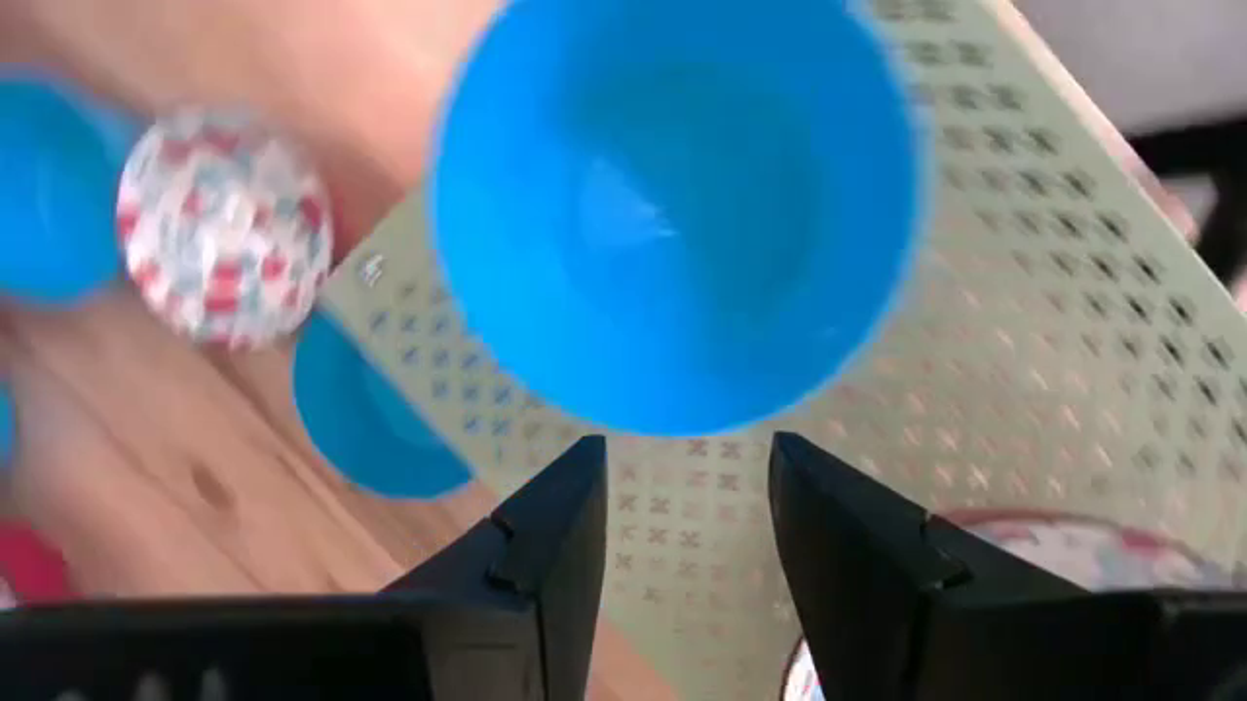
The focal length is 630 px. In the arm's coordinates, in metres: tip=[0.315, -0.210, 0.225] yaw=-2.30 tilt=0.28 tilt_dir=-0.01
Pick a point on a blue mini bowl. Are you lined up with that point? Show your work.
Blue mini bowl: pixel (671, 195)
Going straight down, the gripper lands at: (710, 398)
Gap right in the image ≈ -0.013 m
Gap up in the image ≈ 0.050 m
Image right, in the arm's axes = (cos(yaw), sin(yaw)) = (cos(-2.30), sin(-2.30)) = (-0.666, -0.746)
Image up, in the arm's axes = (-sin(yaw), cos(yaw)) = (0.746, -0.666)
Move = gap right * image right + gap up * image up = -0.013 * (-0.666, -0.746) + 0.050 * (0.746, -0.666) = (0.046, -0.024) m
Goal = tip + move = (0.315, -0.210) + (0.046, -0.024) = (0.361, -0.234) m
Length of the move = sqrt(0.046^2 + (-0.024)^2) = 0.052 m
Lined up (within 0.02 m)? 0.052 >= 0.02, so no
